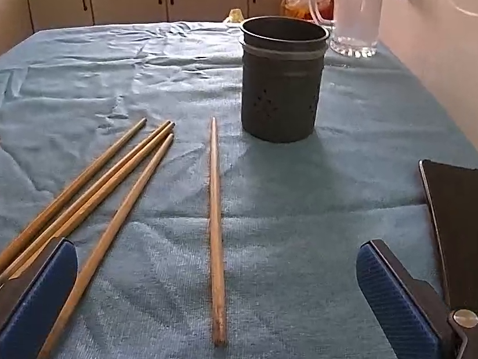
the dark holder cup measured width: 7 cm
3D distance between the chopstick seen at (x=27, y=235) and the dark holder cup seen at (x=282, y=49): 24 cm
